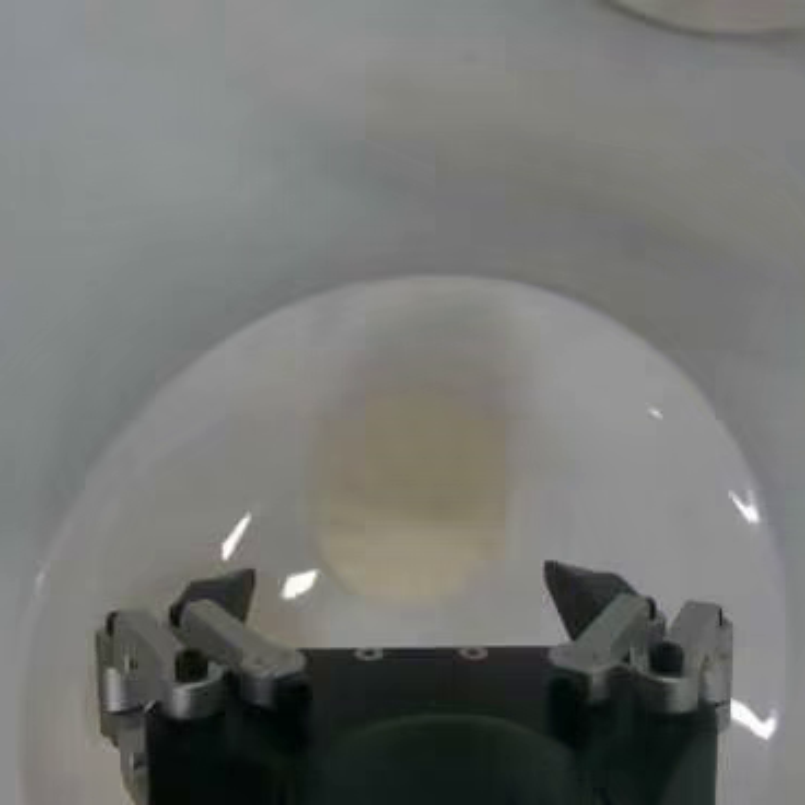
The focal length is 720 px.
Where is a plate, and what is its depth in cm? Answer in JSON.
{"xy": [106, 569], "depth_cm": 25.7}
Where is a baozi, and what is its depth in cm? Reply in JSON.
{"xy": [421, 493], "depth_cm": 28.8}
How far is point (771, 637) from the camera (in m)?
0.323
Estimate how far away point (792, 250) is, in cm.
32.8
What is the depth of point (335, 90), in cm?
27.9
